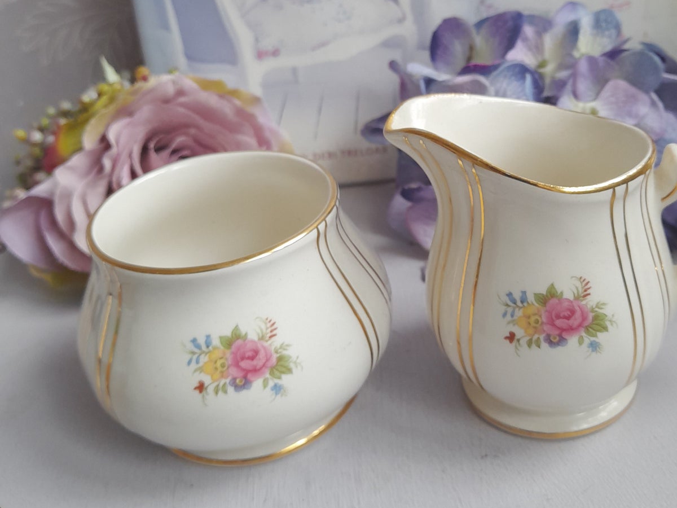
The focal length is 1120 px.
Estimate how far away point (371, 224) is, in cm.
48.4
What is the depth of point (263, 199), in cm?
39.6
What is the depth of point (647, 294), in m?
0.327
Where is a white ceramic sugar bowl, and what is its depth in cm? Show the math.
Position in the image: (230, 306)
Edge pixels: (193, 458), (269, 152)
Apparent span = sqrt((269 - 193)^2 + (458 - 152)^2) = 315 px
Physical span: about 9.3 cm
Distance = focal length * physical span / apparent span = 1120 * 9.3 / 315 = 33.1 cm
